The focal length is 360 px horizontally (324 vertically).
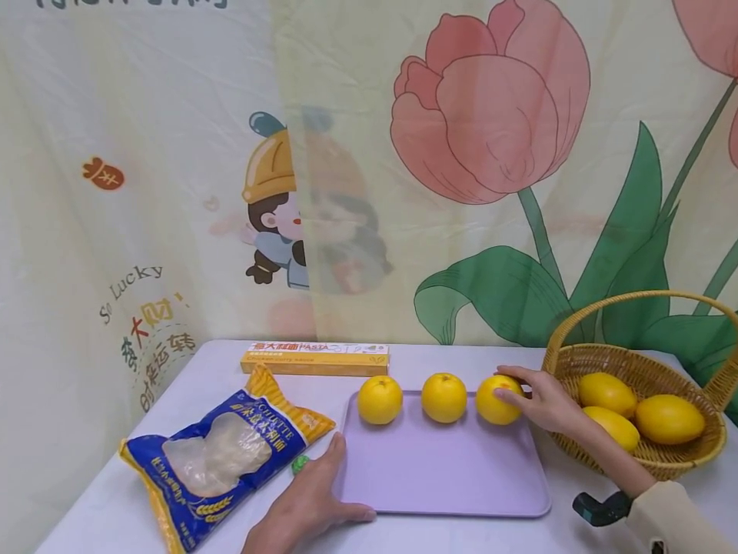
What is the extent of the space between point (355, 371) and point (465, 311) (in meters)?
0.26

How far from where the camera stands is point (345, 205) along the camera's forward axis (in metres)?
0.63

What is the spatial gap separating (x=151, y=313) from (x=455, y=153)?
705 mm

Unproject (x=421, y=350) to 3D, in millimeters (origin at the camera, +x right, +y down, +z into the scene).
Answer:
(115, 177, 777)

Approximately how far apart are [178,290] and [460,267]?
1.879ft

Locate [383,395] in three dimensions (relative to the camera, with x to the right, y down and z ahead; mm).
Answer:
(24, 205, 566)

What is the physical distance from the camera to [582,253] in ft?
2.08

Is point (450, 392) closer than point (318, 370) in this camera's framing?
Yes

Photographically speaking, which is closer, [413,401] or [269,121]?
[269,121]

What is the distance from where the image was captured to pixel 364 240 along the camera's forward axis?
0.66 meters

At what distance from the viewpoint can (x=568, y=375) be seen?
0.65 m

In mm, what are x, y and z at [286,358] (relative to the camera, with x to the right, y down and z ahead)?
(-156, 174, 713)

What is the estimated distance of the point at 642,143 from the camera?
1.708 ft

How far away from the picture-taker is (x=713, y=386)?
499mm

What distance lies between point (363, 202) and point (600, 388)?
515 millimetres

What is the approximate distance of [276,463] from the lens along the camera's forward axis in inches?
20.85

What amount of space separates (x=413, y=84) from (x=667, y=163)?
41.5 centimetres

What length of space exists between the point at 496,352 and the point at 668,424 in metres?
0.39

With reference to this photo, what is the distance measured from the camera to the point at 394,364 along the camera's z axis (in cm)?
72.9

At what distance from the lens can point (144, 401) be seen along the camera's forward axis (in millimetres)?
720
